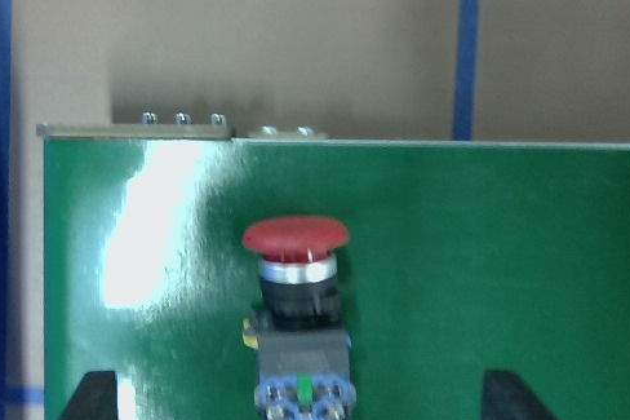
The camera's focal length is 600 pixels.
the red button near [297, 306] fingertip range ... 77 millimetres
